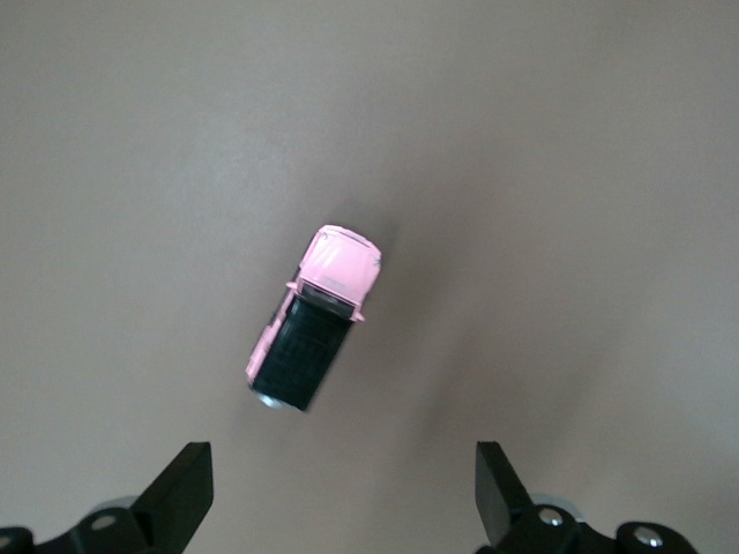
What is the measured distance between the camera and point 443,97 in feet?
1.057

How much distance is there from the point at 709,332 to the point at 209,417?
42.9cm

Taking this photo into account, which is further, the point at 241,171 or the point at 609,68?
the point at 609,68

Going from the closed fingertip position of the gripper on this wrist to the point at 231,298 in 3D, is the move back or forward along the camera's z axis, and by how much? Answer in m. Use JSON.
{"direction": "forward", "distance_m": 0.162}

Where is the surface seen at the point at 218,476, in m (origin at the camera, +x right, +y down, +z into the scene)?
(-0.121, 0.152, 0.348)

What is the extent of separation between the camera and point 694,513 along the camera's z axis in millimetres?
425

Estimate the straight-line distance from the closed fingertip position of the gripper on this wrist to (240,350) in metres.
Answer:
0.191

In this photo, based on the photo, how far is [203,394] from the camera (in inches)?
13.18

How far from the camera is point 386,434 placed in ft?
1.190

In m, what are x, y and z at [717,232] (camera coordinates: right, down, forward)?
(0.291, -0.042, 0.375)

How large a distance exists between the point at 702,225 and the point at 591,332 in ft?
0.424

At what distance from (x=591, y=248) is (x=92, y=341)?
0.385 metres

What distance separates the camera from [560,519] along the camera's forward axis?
0.101 m

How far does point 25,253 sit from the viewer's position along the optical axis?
0.982 feet

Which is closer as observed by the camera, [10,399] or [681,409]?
[10,399]

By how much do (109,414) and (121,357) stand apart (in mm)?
46

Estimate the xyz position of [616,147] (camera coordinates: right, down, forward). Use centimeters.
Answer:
(19.1, -10.6, 34.8)

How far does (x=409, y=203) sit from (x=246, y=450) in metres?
0.228

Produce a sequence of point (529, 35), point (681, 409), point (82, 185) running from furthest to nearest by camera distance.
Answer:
point (681, 409) → point (529, 35) → point (82, 185)

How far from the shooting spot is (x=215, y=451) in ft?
1.129

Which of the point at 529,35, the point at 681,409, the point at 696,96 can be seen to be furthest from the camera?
the point at 681,409

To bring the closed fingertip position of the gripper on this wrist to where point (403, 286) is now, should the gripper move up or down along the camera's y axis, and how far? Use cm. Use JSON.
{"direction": "up", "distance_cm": 5.9}

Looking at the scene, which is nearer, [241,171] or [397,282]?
[241,171]

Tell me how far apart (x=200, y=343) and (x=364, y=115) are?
20.3cm

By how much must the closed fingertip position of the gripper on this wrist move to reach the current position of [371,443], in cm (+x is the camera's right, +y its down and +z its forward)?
(0.9, 6.9, 19.8)

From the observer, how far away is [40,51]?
0.919 feet

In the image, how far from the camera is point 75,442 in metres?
0.327
